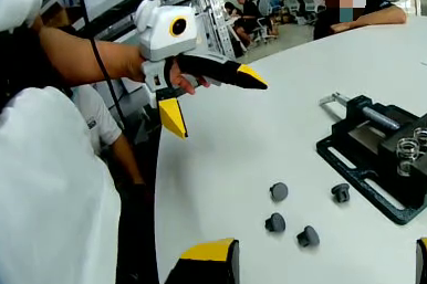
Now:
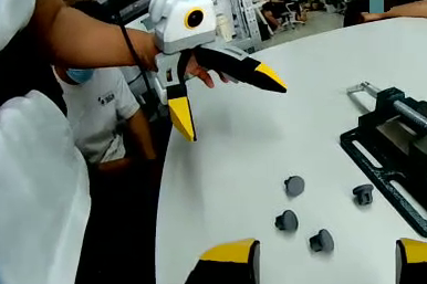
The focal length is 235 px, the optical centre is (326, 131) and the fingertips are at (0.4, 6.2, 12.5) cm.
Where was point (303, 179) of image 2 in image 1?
[286, 185]
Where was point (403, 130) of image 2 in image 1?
[373, 134]
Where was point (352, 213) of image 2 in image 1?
[332, 210]
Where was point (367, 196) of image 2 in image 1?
[344, 193]
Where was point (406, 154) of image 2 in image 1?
[376, 153]
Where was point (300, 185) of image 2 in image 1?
[284, 191]
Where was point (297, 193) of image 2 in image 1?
[281, 198]
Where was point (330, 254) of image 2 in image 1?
[316, 248]
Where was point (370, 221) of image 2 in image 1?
[349, 216]
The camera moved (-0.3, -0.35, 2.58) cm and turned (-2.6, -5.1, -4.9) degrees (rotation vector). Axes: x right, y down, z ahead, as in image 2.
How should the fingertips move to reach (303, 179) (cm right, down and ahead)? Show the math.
Match in image 1: (286, 185)
Lens distortion: small
Without the rotation = (286, 185) rotated by (2.6, 5.1, 4.9) degrees = (304, 171)
Shift in y = 171 - 179 = -8 px, too small to triangulate
Estimated depth: about 22.1 cm
Right of the camera = (x - centre x) * depth / focal length = (303 - 326) * 22.1 / 235 = -2.2 cm
Down from the camera = (y - centre y) * depth / focal length = (179 - 131) * 22.1 / 235 = 4.5 cm
Offset = (right, down, depth) - fingertips = (-2.2, 4.5, 22.1) - (0.4, 6.2, 12.5) = (-2.6, -1.7, 9.6) cm
If I closed now, would that point be between the fingertips? no
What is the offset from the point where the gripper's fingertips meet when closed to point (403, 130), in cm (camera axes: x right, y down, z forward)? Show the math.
Match in image 1: (373, 134)
Lens distortion: small
Without the rotation = (373, 134) rotated by (2.6, 5.1, 4.9) degrees = (395, 128)
Shift in x = 395 - 403 = -8 px, too small to triangulate
Estimated depth: about 23.1 cm
Right of the camera: about 7.8 cm
Down from the camera: about -0.1 cm
Offset = (right, down, depth) - fingertips = (7.8, -0.1, 23.1) - (0.4, 6.2, 12.5) = (7.4, -6.3, 10.6) cm
If I closed now, would that point be between the fingertips? no
